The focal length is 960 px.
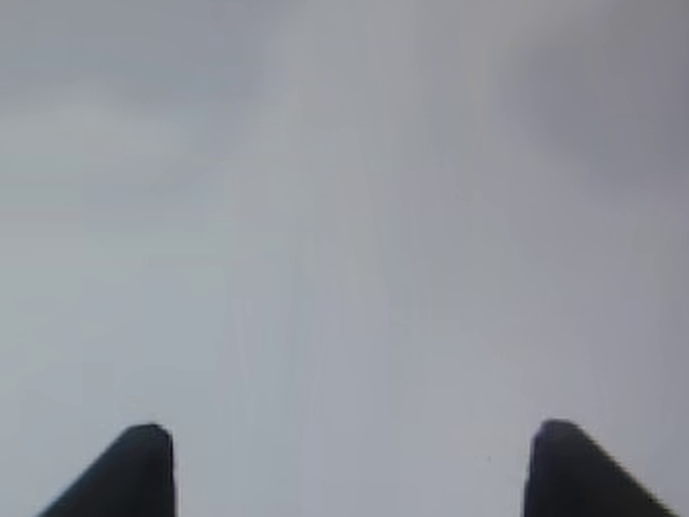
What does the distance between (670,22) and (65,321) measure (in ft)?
0.616

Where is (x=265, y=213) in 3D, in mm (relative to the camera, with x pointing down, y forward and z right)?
(-13, 268, -22)

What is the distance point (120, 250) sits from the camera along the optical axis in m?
0.266

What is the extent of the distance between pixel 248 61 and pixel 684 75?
122 mm

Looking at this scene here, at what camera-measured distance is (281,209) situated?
0.881 ft

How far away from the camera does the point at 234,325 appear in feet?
0.891

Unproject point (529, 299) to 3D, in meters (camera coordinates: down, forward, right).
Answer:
(0.012, 0.278, 0.053)

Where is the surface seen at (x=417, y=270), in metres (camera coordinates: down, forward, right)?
(0.003, 0.274, 0.021)

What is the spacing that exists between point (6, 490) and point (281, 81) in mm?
137

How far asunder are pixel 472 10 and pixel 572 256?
2.95 inches

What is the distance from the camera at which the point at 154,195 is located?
0.265 m

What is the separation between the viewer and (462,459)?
0.927ft

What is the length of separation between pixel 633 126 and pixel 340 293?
9.5 cm

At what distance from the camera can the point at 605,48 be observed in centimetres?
27.0

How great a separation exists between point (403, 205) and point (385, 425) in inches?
2.50

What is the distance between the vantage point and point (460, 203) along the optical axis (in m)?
0.273

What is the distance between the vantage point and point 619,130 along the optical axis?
0.274m

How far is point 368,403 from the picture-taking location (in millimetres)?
278
